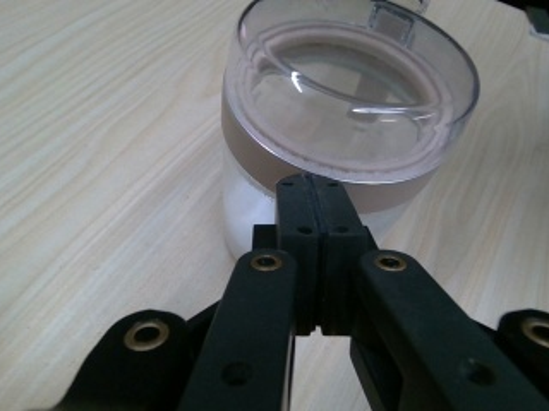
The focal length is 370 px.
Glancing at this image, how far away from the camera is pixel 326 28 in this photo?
0.447 feet

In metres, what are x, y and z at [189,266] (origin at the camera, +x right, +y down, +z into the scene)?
(-0.041, 0.030, 0.183)

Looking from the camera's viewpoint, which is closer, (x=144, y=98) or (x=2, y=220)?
(x=2, y=220)

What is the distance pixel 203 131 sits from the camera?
0.232 meters

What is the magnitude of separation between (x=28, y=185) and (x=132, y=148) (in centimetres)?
5.7

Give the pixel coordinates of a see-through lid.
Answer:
(347, 103)

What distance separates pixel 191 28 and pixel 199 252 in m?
0.193

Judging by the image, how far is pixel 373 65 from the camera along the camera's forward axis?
0.140 meters

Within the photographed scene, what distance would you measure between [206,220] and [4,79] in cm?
16.6

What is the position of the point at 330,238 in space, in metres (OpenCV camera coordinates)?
(0.012, 0.007, 0.082)

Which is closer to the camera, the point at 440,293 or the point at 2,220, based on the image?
the point at 440,293

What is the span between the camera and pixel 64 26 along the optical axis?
27.3 cm

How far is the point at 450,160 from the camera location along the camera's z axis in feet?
0.796

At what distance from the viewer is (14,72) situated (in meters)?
0.242

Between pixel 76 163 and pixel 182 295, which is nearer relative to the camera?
pixel 182 295

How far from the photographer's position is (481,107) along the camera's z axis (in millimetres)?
277

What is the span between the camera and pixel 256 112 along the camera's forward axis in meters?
0.109

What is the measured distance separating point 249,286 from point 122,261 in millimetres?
132
